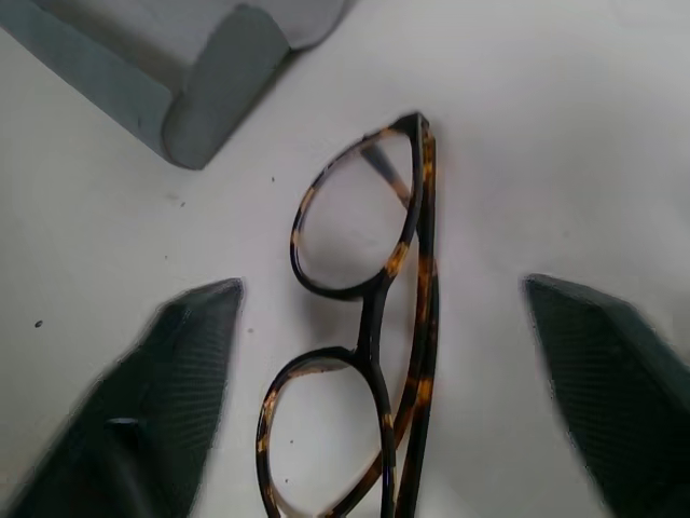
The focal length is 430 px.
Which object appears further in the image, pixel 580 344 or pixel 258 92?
pixel 258 92

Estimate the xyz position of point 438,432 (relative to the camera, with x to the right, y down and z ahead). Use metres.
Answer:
(0.027, 0.047, 0.115)

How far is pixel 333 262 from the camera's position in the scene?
5.41 inches

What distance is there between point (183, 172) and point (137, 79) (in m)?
0.036

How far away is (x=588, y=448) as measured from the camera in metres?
0.076

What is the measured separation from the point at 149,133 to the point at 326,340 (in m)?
0.088

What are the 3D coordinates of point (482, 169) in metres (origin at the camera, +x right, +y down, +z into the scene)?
(0.046, -0.029, 0.136)

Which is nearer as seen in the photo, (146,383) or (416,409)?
(146,383)

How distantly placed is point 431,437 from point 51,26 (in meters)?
0.188

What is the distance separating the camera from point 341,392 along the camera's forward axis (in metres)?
0.125

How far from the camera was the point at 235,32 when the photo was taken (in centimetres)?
14.6

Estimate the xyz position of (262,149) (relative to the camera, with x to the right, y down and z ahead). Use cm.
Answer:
(-2.9, -4.1, 15.9)

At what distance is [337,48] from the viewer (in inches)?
6.47

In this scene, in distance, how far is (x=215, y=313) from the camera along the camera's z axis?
0.085 metres

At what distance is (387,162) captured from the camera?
14.4 centimetres

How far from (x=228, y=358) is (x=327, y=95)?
0.109 meters

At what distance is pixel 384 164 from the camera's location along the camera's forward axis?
0.144m

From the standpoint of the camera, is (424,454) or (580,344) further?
(424,454)

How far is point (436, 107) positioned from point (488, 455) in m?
0.110

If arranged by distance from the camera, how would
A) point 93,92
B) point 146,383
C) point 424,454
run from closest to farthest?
point 146,383
point 424,454
point 93,92

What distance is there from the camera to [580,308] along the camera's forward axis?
0.078 m

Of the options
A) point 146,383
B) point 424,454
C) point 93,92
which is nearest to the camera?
point 146,383

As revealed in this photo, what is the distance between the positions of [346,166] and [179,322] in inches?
3.61
